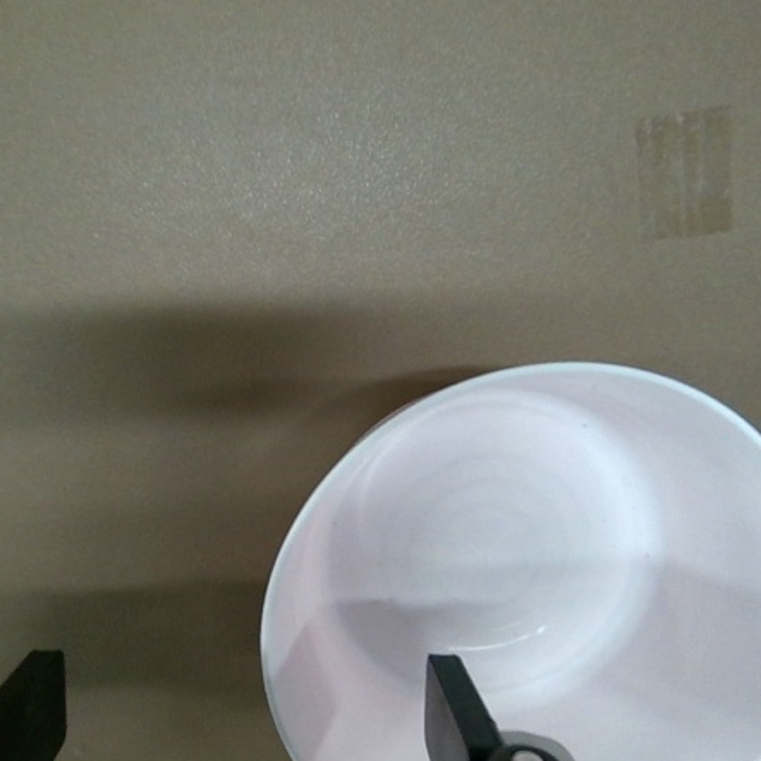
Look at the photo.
Q: I need the distance between the fingertips and the small pale scrap located at (682, 145).
Options: 9.8 in | 14.8 in | 22.2 in | 6.6 in
A: 6.6 in
Q: In the wrist camera's image, what's the vertical gap between the plain white plastic bowl located at (583, 528) and the gripper's pointing direction?
Options: 1.2 in up | 1.2 in down
A: 1.2 in up
Q: Identify whether the plain white plastic bowl located at (583, 528) is left or right of the gripper in the image.
Options: right | left
A: right
Q: How far does the TCP still need to travel forward to reach the level of the plain white plastic bowl located at (583, 528)?
Options: 1.2 in | 0.7 in
A: 0.7 in
